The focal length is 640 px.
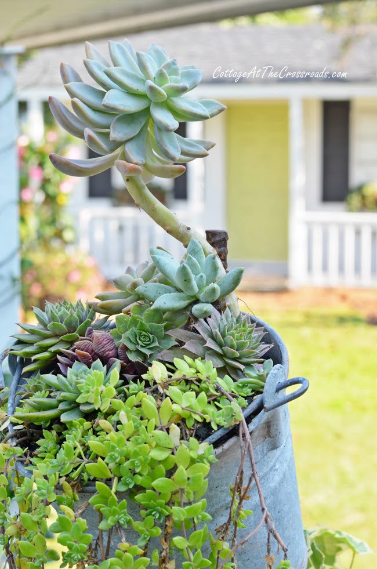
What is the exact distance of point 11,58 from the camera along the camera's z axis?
327 cm

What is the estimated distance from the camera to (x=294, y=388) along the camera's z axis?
4.20 metres

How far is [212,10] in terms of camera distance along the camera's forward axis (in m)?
2.85

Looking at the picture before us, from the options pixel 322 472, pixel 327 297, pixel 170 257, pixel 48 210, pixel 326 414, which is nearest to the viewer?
pixel 170 257

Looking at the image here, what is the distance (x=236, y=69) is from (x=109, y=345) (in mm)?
10067

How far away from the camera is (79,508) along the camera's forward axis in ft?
2.60

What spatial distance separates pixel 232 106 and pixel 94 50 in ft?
34.7

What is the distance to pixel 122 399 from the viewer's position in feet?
2.93

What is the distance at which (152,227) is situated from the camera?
9.79 metres

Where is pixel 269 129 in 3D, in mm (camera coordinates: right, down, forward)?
(1413, -2704, 11109)

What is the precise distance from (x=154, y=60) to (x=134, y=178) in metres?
0.18

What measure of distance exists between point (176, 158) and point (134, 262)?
894cm

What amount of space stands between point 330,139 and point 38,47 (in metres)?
7.80

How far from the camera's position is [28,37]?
3.14m

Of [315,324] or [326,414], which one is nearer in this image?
[326,414]

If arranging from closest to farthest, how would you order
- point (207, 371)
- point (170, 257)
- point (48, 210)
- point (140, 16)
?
point (207, 371)
point (170, 257)
point (140, 16)
point (48, 210)

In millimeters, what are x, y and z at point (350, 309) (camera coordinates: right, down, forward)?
(2140, 330, 8430)

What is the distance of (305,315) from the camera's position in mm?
8117

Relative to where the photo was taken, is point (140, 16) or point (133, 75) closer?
point (133, 75)

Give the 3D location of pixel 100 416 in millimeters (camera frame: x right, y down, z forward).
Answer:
(-118, 177, 850)

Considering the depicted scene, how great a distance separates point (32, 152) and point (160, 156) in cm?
648

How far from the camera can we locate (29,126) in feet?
27.1

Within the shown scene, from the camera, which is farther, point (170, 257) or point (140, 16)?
point (140, 16)
